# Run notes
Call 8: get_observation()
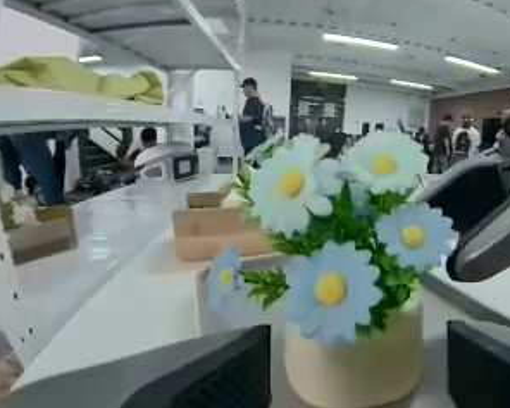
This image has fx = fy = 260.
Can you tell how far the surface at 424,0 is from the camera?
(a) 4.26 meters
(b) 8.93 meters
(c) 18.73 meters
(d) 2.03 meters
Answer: d
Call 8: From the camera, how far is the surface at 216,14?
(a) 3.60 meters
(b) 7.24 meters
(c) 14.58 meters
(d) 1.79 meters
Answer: d
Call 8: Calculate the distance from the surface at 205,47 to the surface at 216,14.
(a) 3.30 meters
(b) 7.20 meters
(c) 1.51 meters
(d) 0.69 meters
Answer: d
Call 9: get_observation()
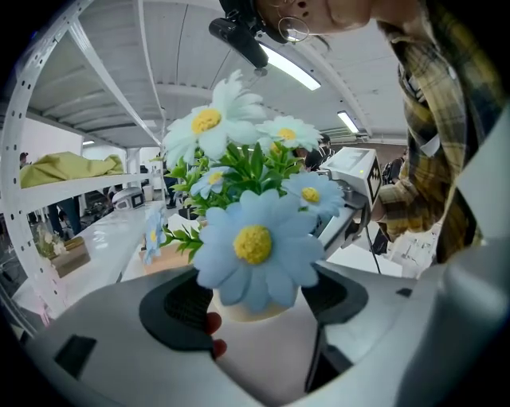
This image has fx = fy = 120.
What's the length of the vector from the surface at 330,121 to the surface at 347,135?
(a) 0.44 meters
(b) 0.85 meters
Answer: b
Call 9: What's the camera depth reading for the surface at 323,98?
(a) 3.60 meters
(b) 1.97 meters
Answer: b
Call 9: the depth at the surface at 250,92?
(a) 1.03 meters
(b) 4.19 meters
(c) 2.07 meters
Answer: c
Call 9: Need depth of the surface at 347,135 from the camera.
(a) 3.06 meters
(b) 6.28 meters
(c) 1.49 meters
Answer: a
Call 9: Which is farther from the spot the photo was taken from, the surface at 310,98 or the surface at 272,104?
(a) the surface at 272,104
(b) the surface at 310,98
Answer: a
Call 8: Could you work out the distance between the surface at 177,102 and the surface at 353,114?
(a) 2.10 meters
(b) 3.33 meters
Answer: b
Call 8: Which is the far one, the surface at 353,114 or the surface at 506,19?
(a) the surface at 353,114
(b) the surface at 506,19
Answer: a
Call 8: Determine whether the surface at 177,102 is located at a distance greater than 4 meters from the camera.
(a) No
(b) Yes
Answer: a
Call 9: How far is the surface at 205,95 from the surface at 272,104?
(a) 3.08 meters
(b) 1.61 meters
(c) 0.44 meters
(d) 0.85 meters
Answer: b
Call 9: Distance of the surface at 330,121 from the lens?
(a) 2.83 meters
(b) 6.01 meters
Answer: a
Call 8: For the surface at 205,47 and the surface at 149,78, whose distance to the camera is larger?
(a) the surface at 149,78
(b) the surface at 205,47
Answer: b
